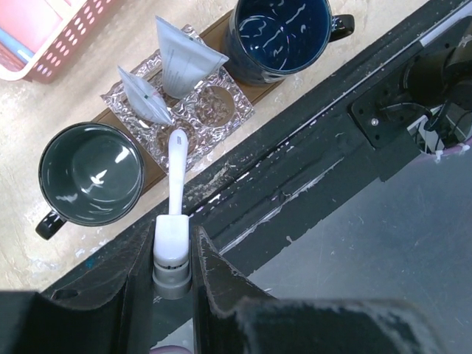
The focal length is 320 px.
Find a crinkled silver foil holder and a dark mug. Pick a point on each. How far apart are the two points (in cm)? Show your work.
Crinkled silver foil holder: at (205, 114), depth ≈ 28.7 cm
Dark mug: at (281, 32), depth ≈ 35.4 cm
Offset in the image plane ≈ 13.7 cm
Depth offset = 35.4 - 28.7 = 6.7 cm
Straight-line distance = √(offset in the image plane² + depth offset²) = √(13.7² + 6.7²) = 15.3 cm
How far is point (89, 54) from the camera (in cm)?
37.1
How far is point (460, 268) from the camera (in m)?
0.443
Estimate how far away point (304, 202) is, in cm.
41.0
